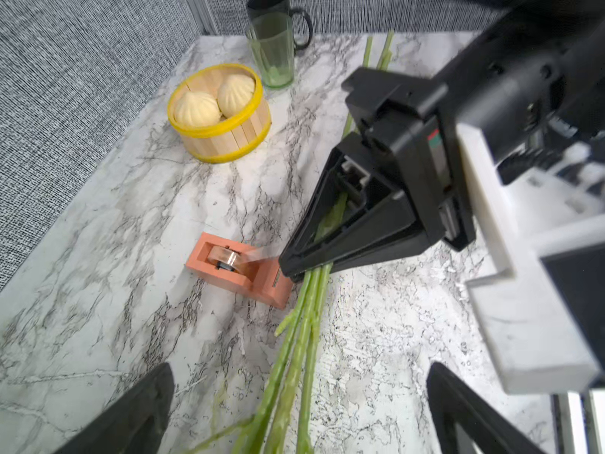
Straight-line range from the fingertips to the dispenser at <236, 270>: 20 cm.
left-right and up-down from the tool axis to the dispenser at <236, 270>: 6 cm left / 8 cm down.
